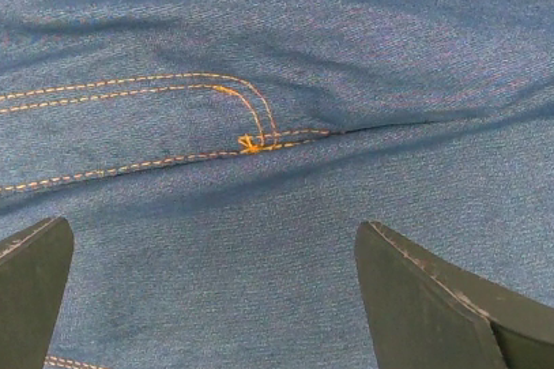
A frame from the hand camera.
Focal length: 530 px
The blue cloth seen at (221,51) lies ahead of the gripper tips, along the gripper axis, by 12.2 centimeters.
